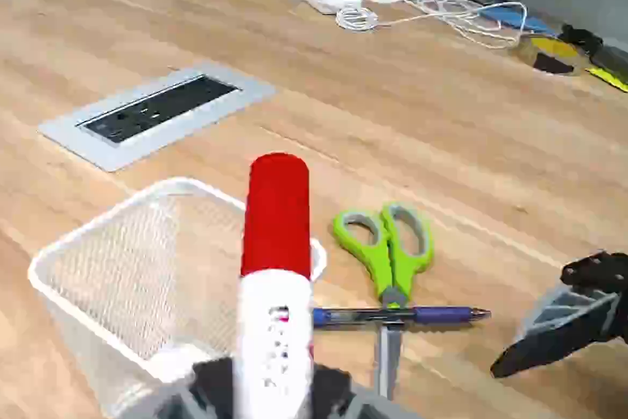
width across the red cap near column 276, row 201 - 16 mm
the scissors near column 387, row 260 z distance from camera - 381 mm
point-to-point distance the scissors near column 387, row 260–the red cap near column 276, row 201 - 267 mm
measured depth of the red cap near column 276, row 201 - 128 mm
